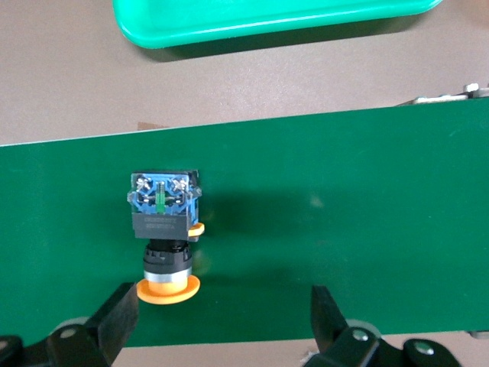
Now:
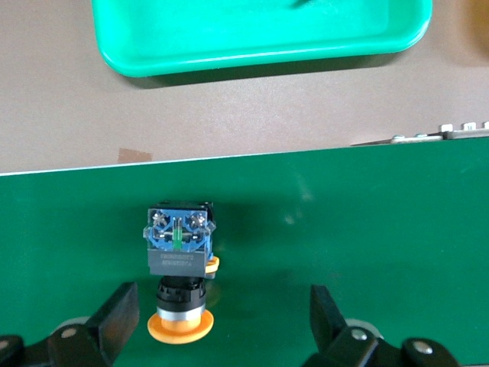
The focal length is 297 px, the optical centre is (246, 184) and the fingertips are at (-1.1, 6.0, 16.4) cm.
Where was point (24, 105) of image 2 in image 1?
[46, 81]
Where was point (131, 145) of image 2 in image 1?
[149, 119]
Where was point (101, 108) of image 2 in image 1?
[120, 83]
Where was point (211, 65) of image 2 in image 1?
[227, 34]
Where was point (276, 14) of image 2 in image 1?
out of view
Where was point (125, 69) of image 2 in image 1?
[142, 40]
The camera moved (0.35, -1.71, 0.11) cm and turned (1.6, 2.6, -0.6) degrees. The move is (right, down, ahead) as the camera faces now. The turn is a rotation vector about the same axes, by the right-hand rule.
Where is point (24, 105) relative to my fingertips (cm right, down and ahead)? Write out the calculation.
Match in image 1: (46, 81)
Lens distortion: small
With the camera's turn undone = (46, 81) rotated by (-1.6, -2.6, 0.6) degrees = (29, 85)
Disparity in y = 85 - 105 = -20 px
Pixels from centre = 85 - 184 = -99 px
Depth = (focal length × move down - pixels from centre × move ahead) / disparity = (297 × (-1.71) - (-99) × 0.11) / (-20) = (-507.87 - (-10.89)) / (-20) = -496.98 / (-20) = 24.8 cm
Right of the camera ≈ -18.8 cm
Down from the camera ≈ -6.8 cm
From the fingertips = (right, down, depth) - fingertips = (-18.8, -6.8, 24.8) - (-1.1, 6.0, 16.4) = (-17.7, -12.8, 8.4) cm
Between the fingers? no
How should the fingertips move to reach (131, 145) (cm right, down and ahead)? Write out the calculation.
Match in image 1: (149, 119)
Lens distortion: small
With the camera's turn undone = (149, 119) rotated by (-1.6, -2.6, 0.6) degrees = (135, 126)
Disparity in y = 126 - 145 = -19 px
Pixels from centre = 126 - 184 = -58 px
Depth = (focal length × move down - pixels from centre × move ahead) / disparity = (297 × (-1.71) - (-58) × 0.11) / (-19) = (-507.87 - (-6.38)) / (-19) = -501.49 / (-19) = 26.4 cm
Right of the camera = (x - centre x) × depth / focal length = (131 - 246) × 26.4 / 297 = -10.2 cm
Down from the camera = (y - centre y) × depth / focal length = (145 - 184) × 26.4 / 297 = -3.5 cm
From the fingertips = (right, down, depth) - fingertips = (-10.2, -3.5, 26.4) - (-1.1, 6.0, 16.4) = (-9.1, -9.5, 10.0) cm
Between the fingers? no
